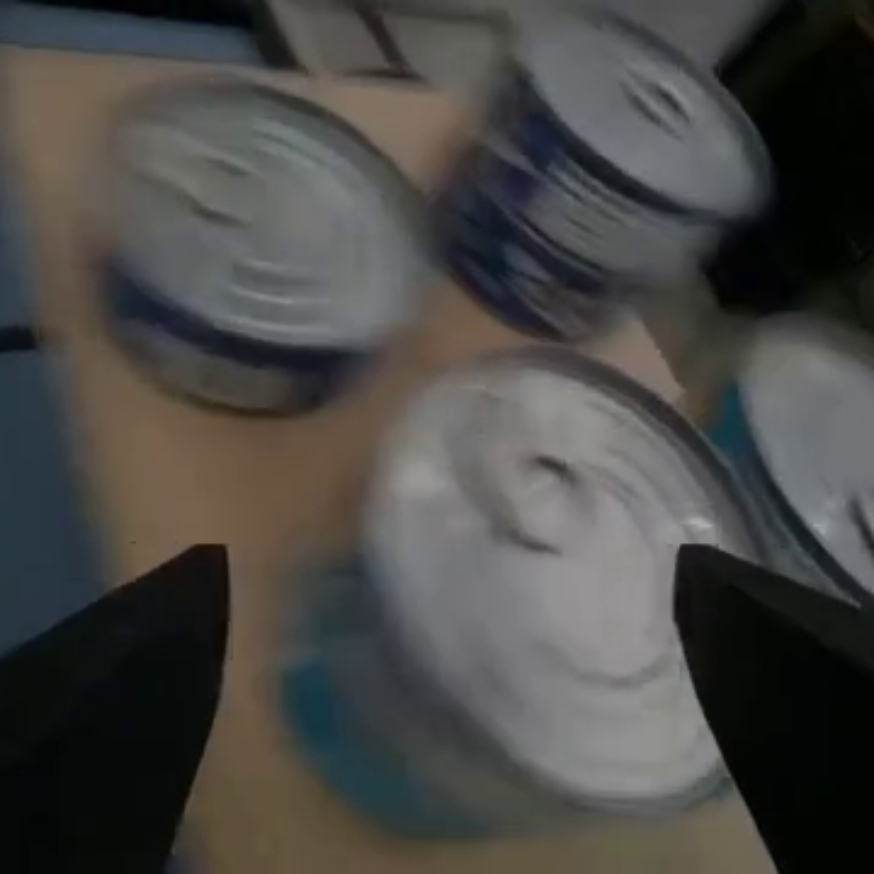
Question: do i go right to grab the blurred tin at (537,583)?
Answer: yes

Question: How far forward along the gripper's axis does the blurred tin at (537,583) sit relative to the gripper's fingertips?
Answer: 15 mm

